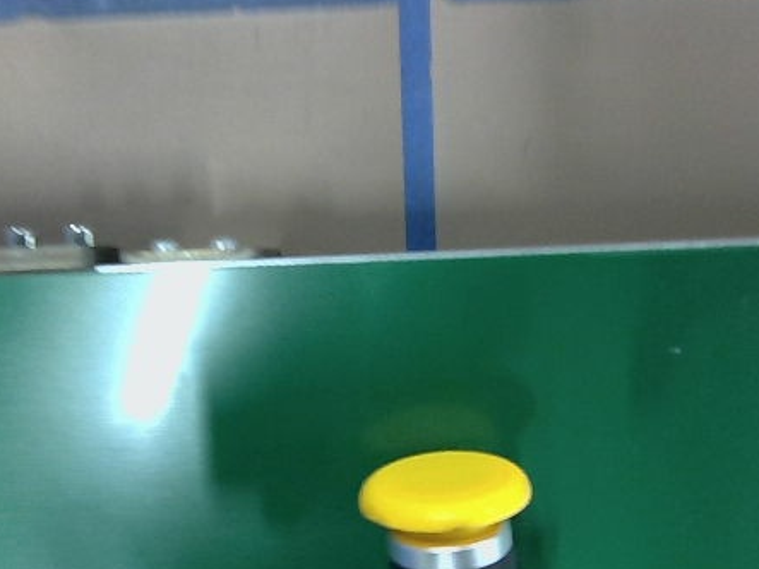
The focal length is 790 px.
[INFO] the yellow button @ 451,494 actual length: 4.0 cm.
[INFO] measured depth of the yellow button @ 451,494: 18.0 cm.
